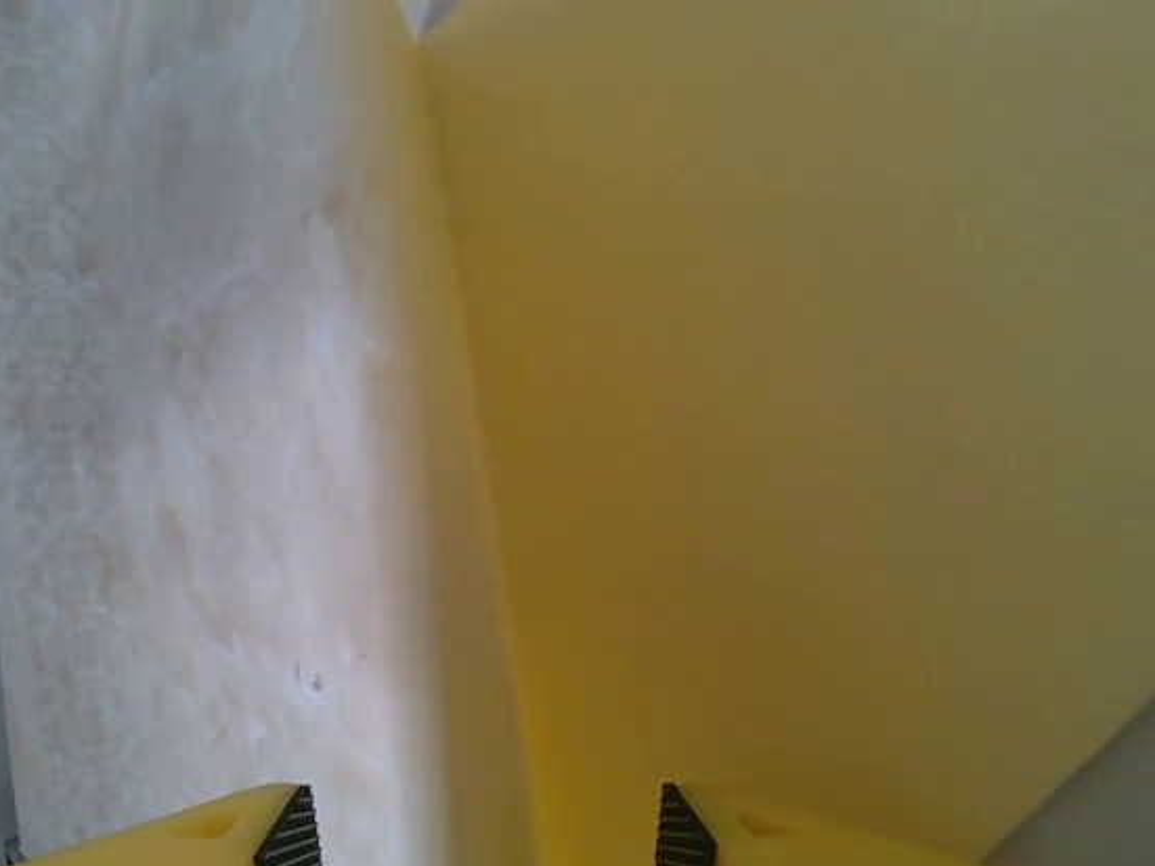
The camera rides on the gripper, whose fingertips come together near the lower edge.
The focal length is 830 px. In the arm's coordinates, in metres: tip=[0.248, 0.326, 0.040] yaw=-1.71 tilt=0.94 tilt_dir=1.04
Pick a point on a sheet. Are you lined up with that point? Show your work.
Sheet: pixel (778, 420)
Where the gripper would land if lowered straight down: (660, 754)
Offset right in the image ≈ 0.015 m
Offset up in the image ≈ 0.045 m
Image right, in the arm's axes = (cos(yaw), sin(yaw)) = (cos(-1.71), sin(-1.71)) = (-0.139, -0.990)
Image up, in the arm's axes = (-sin(yaw), cos(yaw)) = (0.990, -0.139)
Move = offset right × image right + offset up × image up = 0.015 × (-0.139, -0.990) + 0.045 × (0.990, -0.139) = (0.042, -0.021) m
Target = tip + move = (0.248, 0.326) + (0.042, -0.021) = (0.290, 0.305) m
Length of the move = √(0.042² + (-0.021)²) = 0.047 m
Lined up (within 0.02 m)? 0.047 ≥ 0.02, so no
